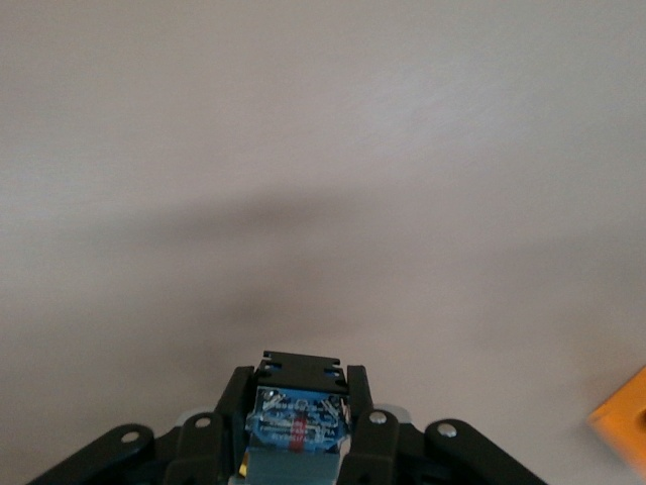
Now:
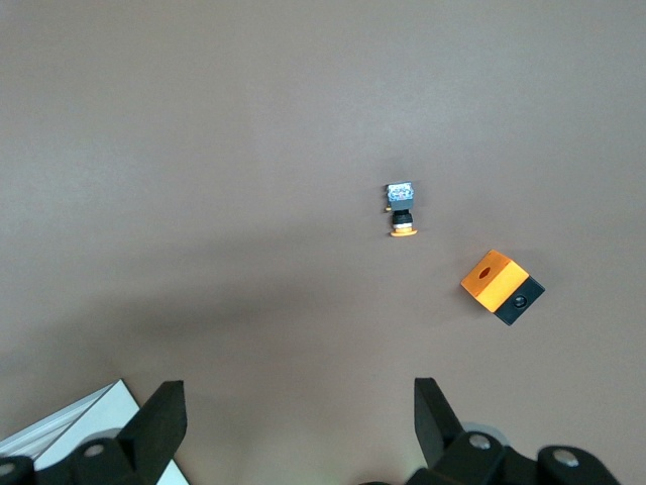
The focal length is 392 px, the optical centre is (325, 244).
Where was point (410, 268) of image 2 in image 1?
[501, 391]
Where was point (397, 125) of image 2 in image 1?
[488, 141]
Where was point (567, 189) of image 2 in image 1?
out of view
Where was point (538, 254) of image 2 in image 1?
out of view
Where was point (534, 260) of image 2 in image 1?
out of view
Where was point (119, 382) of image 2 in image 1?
out of view
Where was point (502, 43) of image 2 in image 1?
out of view
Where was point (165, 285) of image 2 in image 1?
[76, 413]
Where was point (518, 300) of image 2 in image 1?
out of view
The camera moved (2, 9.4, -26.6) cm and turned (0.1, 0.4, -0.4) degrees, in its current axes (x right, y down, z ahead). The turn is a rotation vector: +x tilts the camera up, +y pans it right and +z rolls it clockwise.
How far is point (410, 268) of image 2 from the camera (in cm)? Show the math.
In image 1: (501, 391)
Lens distortion: small
Corrected for the turn = (501, 391) rotated by (-0.1, -0.4, 0.4) degrees = (497, 393)
Disparity in y = 393 - 268 = 125 px
Pixels from centre = 393 - 244 = 149 px
Depth = (focal length * move down - pixels from centre * move ahead) / disparity = (392 * 9.4 - 149 * (-26.6)) / 125 = (3684.8 - (-3963.4)) / 125 = 7648.2 / 125 = 61.2 cm
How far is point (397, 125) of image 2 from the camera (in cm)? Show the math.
In image 1: (488, 141)
Lens distortion: small
Corrected for the turn = (488, 141) rotated by (-0.1, -0.4, 0.4) degrees = (485, 143)
Disparity in x = 485 - 397 = 88 px
Pixels from centre = 485 - 325 = 160 px
Depth = (focal length * move right - pixels from centre * move ahead) / disparity = (392 * 2 - 160 * (-26.6)) / 88 = (784 - (-4256)) / 88 = 5040 / 88 = 57.3 cm
